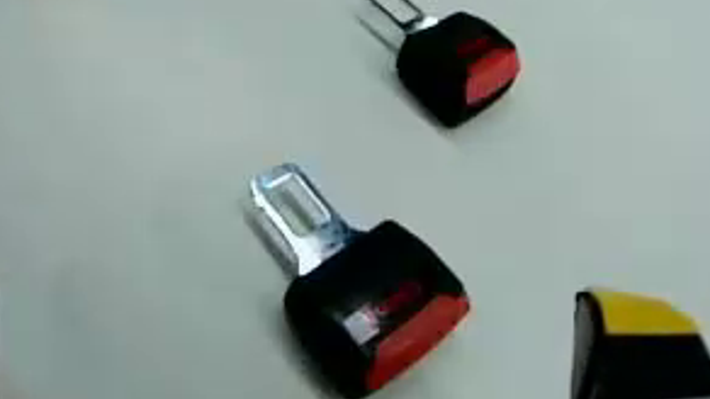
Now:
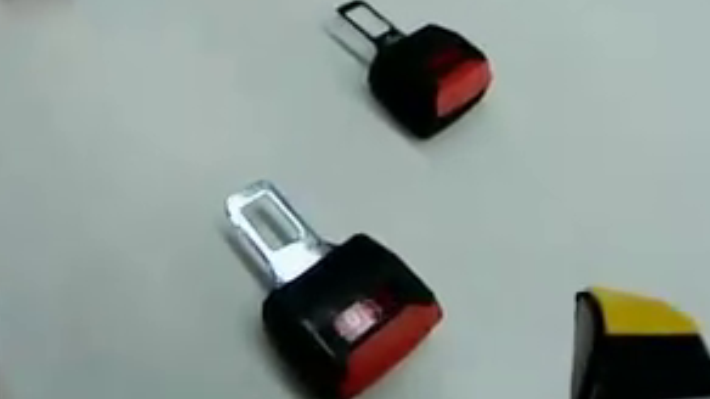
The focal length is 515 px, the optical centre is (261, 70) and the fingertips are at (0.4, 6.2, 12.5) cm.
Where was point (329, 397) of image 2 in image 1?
[351, 391]
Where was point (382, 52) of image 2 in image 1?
[411, 38]
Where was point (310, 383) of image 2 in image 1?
[331, 376]
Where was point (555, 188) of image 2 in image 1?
[580, 181]
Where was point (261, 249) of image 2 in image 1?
[285, 234]
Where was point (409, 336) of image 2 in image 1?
[436, 329]
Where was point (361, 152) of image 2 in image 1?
[388, 138]
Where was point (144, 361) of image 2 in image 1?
[159, 347]
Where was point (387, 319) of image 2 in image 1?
[416, 311]
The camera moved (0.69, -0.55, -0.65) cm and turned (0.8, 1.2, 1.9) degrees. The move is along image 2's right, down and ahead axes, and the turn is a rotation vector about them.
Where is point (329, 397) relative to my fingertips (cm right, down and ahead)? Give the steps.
Same point in image 1: (351, 391)
Lens distortion: too large to triangulate
Depth by eye: about 14.6 cm
Right of the camera: about 2.3 cm
Down from the camera: about 10.9 cm
From the fingertips = (right, down, depth) - fingertips = (2.3, 10.9, 14.6) - (0.4, 6.2, 12.5) = (1.9, 4.7, 2.1) cm
Between the fingers? no
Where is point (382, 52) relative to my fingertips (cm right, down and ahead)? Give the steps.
Same point in image 1: (411, 38)
Lens distortion: too large to triangulate
Depth by eye: about 24.9 cm
Right of the camera: about 6.0 cm
Down from the camera: about -0.9 cm
From the fingertips = (right, down, depth) - fingertips = (6.0, -0.9, 24.9) - (0.4, 6.2, 12.5) = (5.6, -7.1, 12.4) cm
Between the fingers? no
